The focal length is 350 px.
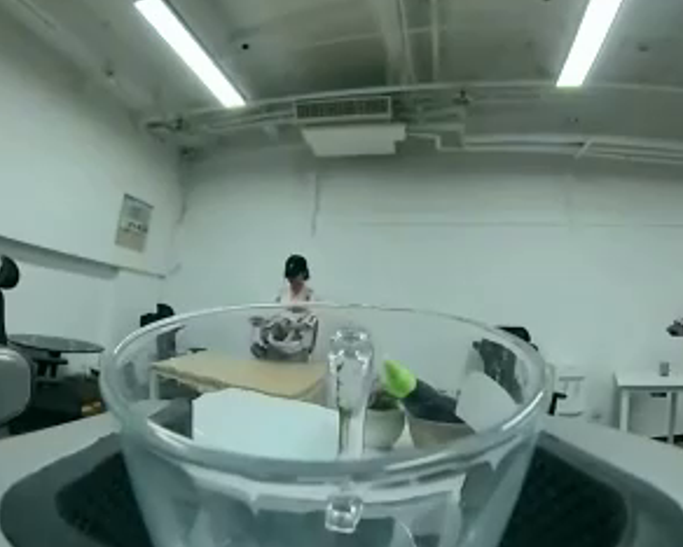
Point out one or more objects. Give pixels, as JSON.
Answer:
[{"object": "cup", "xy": [326, 503]}]

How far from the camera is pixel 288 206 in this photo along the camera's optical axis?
3913mm

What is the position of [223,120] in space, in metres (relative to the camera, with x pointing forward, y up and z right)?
(3.463, 1.631, -1.270)

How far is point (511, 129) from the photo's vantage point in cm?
330.9

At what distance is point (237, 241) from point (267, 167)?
96.9 cm

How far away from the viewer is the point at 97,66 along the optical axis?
232.7 centimetres

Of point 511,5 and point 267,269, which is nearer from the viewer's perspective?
point 511,5

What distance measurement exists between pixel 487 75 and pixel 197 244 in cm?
380.0

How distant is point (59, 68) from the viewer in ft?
7.724

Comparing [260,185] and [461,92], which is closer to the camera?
[461,92]

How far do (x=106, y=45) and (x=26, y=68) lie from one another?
2.359 ft

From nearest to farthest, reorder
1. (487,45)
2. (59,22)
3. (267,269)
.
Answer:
1. (59,22)
2. (487,45)
3. (267,269)

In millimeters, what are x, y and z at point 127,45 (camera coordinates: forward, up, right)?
(2534, 2047, -1957)

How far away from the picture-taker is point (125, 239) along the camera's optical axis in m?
3.462

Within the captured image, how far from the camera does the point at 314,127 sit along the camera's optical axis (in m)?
3.168

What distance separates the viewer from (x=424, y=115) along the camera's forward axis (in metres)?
3.060

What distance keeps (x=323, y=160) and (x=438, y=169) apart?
1.290m

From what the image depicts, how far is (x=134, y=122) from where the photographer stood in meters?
3.334
